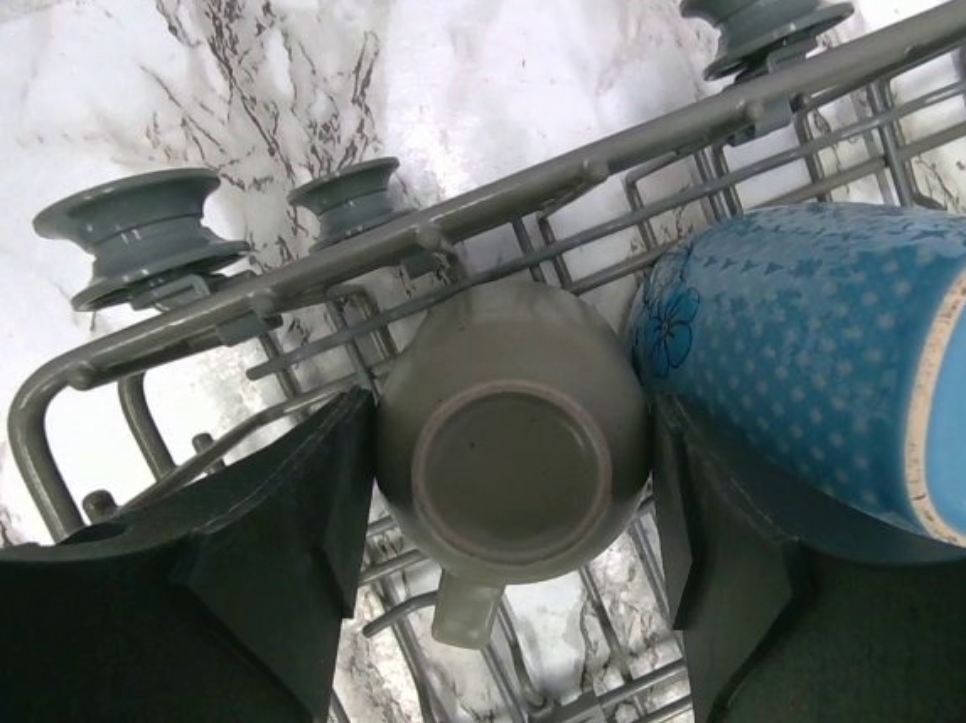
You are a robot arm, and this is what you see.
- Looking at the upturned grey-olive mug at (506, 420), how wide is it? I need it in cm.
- Probably around 5.6 cm.
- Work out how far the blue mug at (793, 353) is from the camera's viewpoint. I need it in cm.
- About 11.7 cm from the camera.
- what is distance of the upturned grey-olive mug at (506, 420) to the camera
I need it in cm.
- I'd estimate 12.3 cm.
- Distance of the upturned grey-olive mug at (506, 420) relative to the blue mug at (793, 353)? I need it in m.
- Estimated: 0.053 m.
